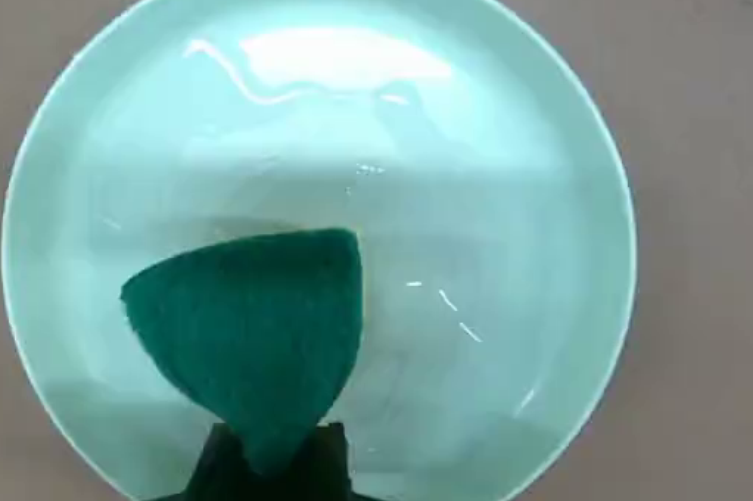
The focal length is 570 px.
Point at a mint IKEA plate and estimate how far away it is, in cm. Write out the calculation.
Location: (291, 89)
Edge pixels: (7, 199), (634, 266)
Apparent span = sqrt((634 - 7)^2 + (266 - 199)^2) = 631 px
Real span ≈ 18.0 cm
Distance = focal length * real span / apparent span = 570 * 18.0 / 631 = 16.3 cm
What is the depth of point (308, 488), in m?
0.12
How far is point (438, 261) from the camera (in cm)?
17.9
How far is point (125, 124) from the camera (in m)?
0.17
